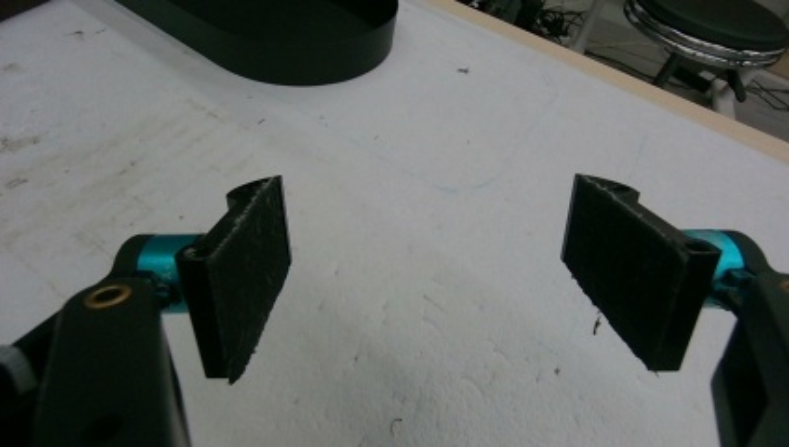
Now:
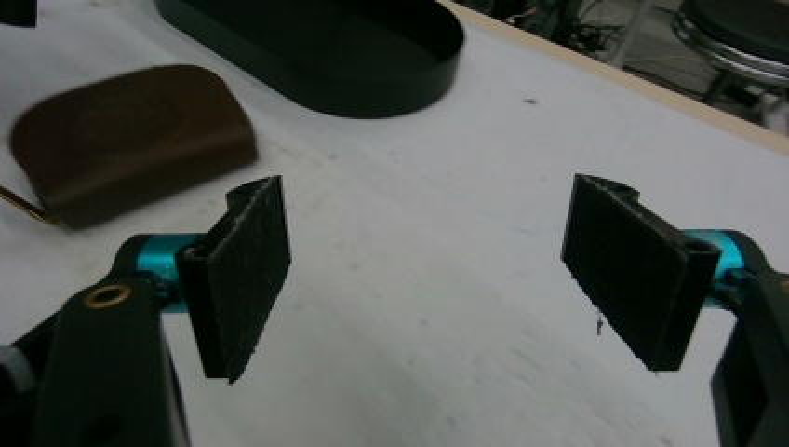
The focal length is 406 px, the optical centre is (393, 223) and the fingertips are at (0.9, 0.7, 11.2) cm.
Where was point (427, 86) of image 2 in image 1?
[358, 54]
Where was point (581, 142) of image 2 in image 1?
[509, 109]
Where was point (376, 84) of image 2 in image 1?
[304, 50]
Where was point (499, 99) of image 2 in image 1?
[433, 69]
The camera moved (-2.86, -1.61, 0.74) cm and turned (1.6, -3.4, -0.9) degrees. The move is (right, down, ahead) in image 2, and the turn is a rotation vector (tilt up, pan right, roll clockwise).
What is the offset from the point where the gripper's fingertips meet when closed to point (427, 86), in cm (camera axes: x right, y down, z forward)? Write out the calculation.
In image 1: (358, 54)
Lens distortion: small
Corrected for the turn = (358, 54) rotated by (-1.6, 3.4, 0.9) degrees = (385, 67)
Parallax in x = 385 − 427 = -42 px
Pixels from centre = 385 − 393 = -8 px
Depth = (focal length × move right − pixels from centre × move ahead) / parallax = (406 × (-2.86) − (-8) × 0.74) / (-42) = (-1161.16 − (-5.92)) / (-42) = -1155.24 / (-42) = 27.5 cm
Right of the camera = (x − centre x) × depth / focal length = (427 − 393) × 27.5 / 406 = 2.3 cm
Down from the camera = (y − centre y) × depth / focal length = (86 − 223) × 27.5 / 406 = -9.3 cm
From the fingertips = (right, down, depth) − fingertips = (2.3, -9.3, 27.5) − (0.9, 0.7, 11.2) = (1.4, -10.0, 16.3) cm
Between the fingers? no
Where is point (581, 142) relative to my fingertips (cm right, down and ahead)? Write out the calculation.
In image 1: (509, 109)
Lens distortion: small
Corrected for the turn = (509, 109) rotated by (-1.6, 3.4, 0.9) degrees = (536, 121)
Parallax in x = 536 − 581 = -45 px
Pixels from centre = 536 − 393 = 143 px
Depth = (focal length × move right − pixels from centre × move ahead) / parallax = (406 × (-2.86) − 143 × 0.74) / (-45) = (-1161.16 − 105.82) / (-45) = -1266.98 / (-45) = 28.2 cm
Right of the camera = (x − centre x) × depth / focal length = (581 − 393) × 28.2 / 406 = 13.1 cm
Down from the camera = (y − centre y) × depth / focal length = (142 − 223) × 28.2 / 406 = -5.6 cm
From the fingertips = (right, down, depth) − fingertips = (13.1, -5.6, 28.2) − (0.9, 0.7, 11.2) = (12.2, -6.3, 17.0) cm
Between the fingers? no
